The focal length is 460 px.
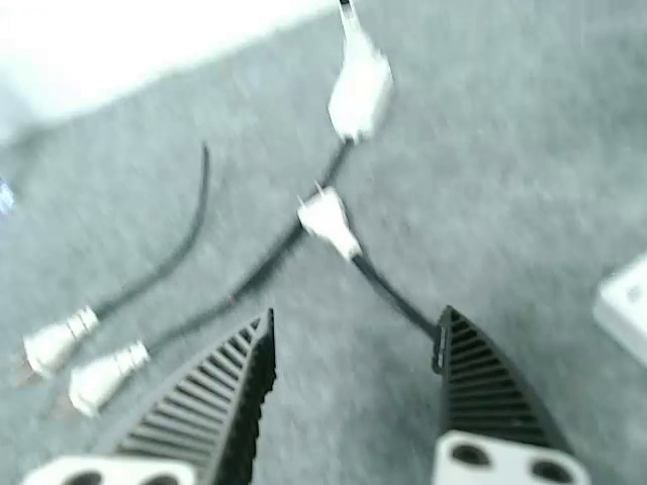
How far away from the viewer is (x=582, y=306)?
0.186 metres

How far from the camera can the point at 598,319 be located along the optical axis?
17.9 centimetres

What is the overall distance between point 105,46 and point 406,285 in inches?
13.28

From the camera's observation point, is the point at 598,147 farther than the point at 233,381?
Yes

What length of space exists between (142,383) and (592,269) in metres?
0.214

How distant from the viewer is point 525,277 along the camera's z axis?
0.656 ft

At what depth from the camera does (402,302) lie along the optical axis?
0.678ft

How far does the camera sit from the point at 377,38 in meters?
0.344

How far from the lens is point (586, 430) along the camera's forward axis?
16.1cm

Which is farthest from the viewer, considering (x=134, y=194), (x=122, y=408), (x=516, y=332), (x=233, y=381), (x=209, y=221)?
(x=134, y=194)

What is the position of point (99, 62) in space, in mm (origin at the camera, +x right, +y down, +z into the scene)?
(-191, -157, 394)

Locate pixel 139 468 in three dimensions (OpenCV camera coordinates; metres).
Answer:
(-0.029, 0.035, 0.072)

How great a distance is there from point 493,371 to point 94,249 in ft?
0.897

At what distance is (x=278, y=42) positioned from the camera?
38.2 centimetres

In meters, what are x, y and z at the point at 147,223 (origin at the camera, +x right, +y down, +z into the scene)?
(-0.114, -0.013, 0.297)

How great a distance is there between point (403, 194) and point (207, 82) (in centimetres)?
21.8

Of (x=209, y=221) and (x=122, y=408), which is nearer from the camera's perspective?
(x=122, y=408)

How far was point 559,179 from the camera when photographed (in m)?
0.224

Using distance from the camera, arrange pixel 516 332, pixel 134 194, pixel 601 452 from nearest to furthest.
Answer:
1. pixel 601 452
2. pixel 516 332
3. pixel 134 194

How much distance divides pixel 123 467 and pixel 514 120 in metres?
0.253

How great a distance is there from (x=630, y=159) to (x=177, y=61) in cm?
35.4

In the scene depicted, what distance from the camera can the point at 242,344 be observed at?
0.108m

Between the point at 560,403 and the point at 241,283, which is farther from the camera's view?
the point at 241,283
